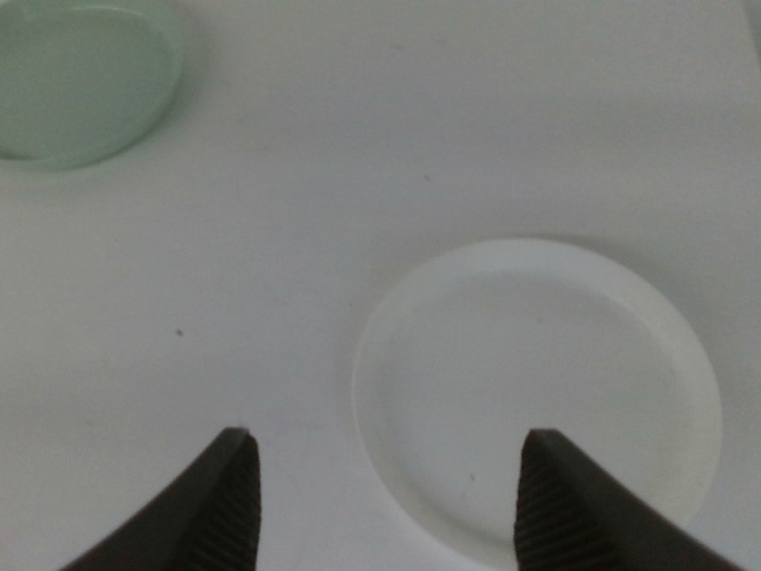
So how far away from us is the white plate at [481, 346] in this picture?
Maybe 0.398 metres.
